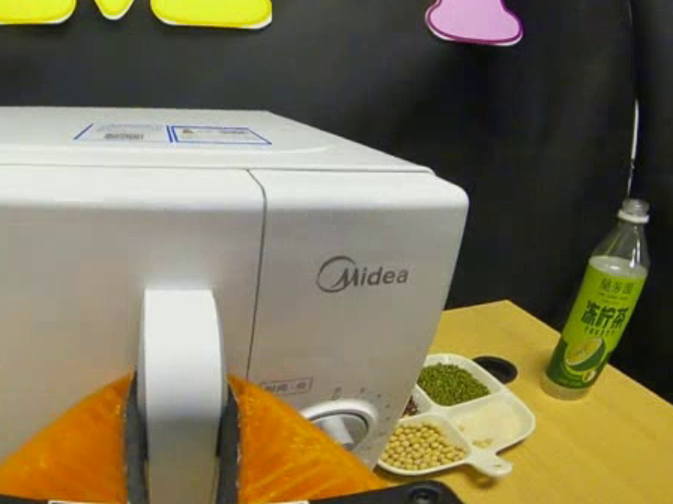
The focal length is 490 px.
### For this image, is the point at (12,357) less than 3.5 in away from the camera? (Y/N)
N

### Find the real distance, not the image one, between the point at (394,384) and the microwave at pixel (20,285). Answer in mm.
134 mm

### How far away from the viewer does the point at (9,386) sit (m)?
0.123 m

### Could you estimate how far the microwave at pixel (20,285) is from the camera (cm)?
11.2 cm

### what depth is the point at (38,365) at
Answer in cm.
12.4 cm

